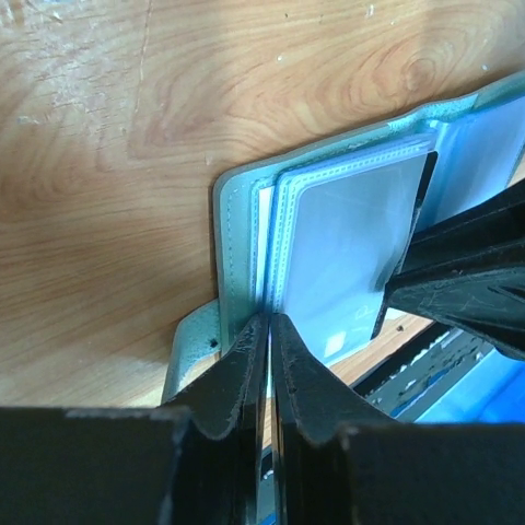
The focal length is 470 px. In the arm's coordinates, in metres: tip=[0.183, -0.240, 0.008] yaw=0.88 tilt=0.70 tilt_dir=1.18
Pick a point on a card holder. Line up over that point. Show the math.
Card holder: pixel (236, 219)
Where the gripper would land: (255, 312)
Offset right in the picture ≈ -0.009 m
Offset up in the picture ≈ 0.043 m
Picture right, in the arm's axes = (cos(yaw), sin(yaw)) = (cos(0.88), sin(0.88)) = (0.637, 0.771)
Picture up, in the arm's axes = (-sin(yaw), cos(yaw)) = (-0.771, 0.637)
Move = offset right · picture right + offset up · picture up = -0.009 · (0.637, 0.771) + 0.043 · (-0.771, 0.637) = (-0.039, 0.020) m
Target = tip + move = (0.183, -0.240) + (-0.039, 0.020) = (0.144, -0.220) m
Distance to move = √((-0.039)² + 0.020²) = 0.044 m
Lined up before the move (within 0.02 m)? 0.044 ≥ 0.02, so no
